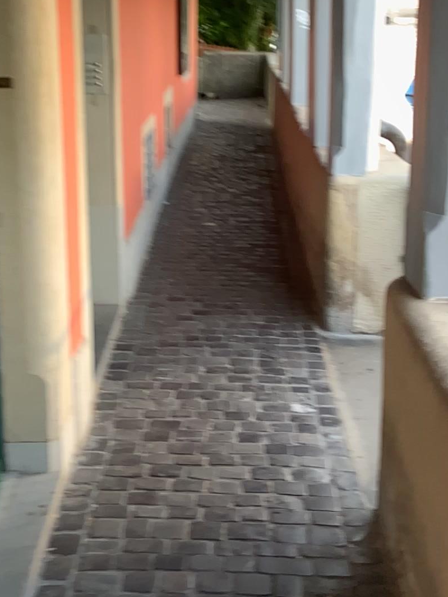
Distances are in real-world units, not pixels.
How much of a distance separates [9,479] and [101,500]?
30cm

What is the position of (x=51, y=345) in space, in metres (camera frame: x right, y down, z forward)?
(-0.57, 0.15, 2.95)

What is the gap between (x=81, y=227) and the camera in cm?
380

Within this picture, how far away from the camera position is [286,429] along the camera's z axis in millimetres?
3305

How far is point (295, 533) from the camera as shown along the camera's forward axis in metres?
2.64

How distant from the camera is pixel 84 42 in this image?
396 cm

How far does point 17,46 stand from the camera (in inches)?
97.7

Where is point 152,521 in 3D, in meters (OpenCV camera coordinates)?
(-0.21, 0.66, 2.68)

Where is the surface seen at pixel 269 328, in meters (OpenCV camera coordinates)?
(0.22, 0.14, 4.33)

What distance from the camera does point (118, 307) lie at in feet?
14.7

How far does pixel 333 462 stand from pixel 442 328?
107 centimetres

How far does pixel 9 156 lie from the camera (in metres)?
2.58

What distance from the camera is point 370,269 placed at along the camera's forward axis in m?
4.14

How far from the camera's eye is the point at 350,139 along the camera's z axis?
3953 millimetres
